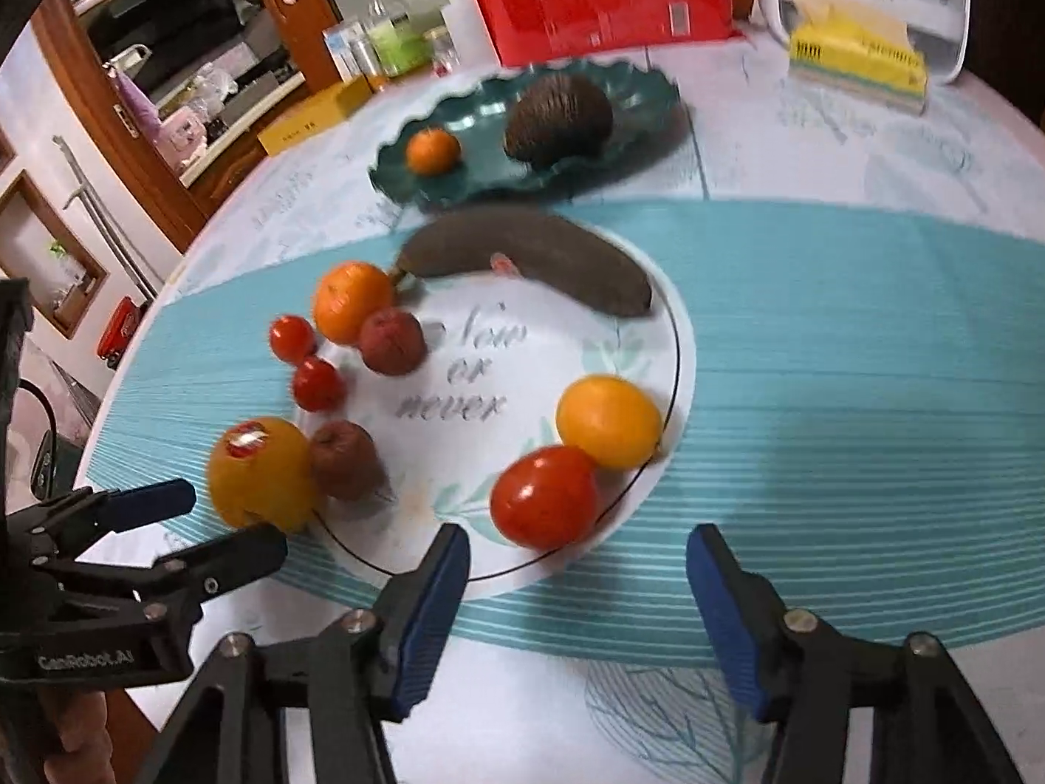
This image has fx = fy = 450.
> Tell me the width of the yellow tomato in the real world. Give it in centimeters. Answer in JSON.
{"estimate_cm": 3.7}
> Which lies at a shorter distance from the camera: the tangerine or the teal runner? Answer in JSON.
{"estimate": "teal runner"}
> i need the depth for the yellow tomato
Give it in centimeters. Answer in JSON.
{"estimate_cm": 14.3}
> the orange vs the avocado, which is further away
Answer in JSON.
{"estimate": "avocado"}
